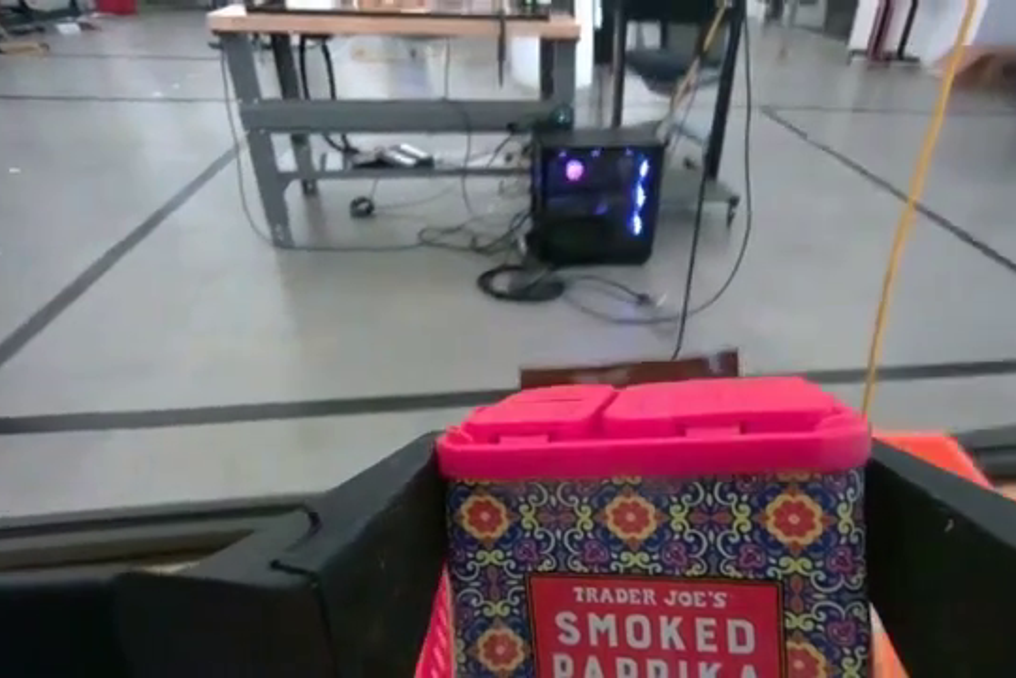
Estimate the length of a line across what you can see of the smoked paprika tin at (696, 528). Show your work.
Real size ≈ 5.8 cm
Endpoints: (448, 528), (864, 528)
Size in the image = 864 - 448 = 416 px
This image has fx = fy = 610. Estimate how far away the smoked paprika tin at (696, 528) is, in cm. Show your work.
Distance from the camera = focal length * real size / size in the image = 610 * 5.8 / 416 = 8.5 cm
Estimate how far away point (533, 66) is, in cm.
243.5
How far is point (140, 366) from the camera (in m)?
1.68
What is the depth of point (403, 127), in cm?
214.3
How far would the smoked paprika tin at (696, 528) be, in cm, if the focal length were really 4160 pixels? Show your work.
Distance from the camera = focal length * real size / size in the image = 4160 * 5.8 / 416 = 58.0 cm
